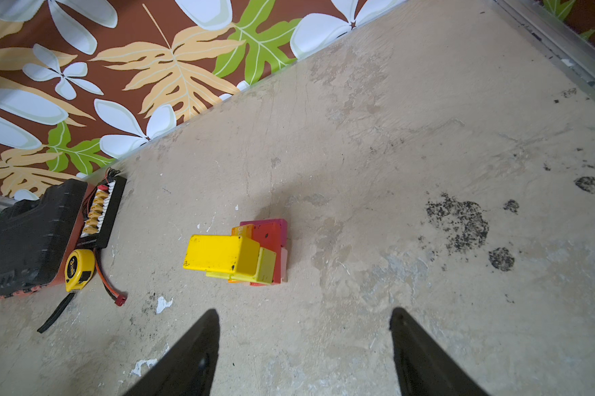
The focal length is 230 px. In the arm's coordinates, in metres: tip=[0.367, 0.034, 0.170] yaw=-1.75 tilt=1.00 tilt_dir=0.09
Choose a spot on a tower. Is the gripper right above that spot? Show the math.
Tower: at (225, 253)
Where the gripper would land: (363, 319)
Gap right in the image ~ -0.089 m
Gap up in the image ~ 0.046 m
Image right, in the arm's axes = (cos(yaw), sin(yaw)) = (cos(-1.75), sin(-1.75)) = (-0.178, -0.984)
Image up, in the arm's axes = (-sin(yaw), cos(yaw)) = (0.984, -0.178)
Move = gap right * image right + gap up * image up = -0.089 * (-0.178, -0.984) + 0.046 * (0.984, -0.178) = (0.061, 0.079) m
New position = tip + move = (0.367, 0.034) + (0.061, 0.079) = (0.428, 0.113) m
Distance to move = sqrt(0.061**2 + 0.079**2) = 0.100 m
Lined up (within 0.02 m)? 0.100 >= 0.02, so no
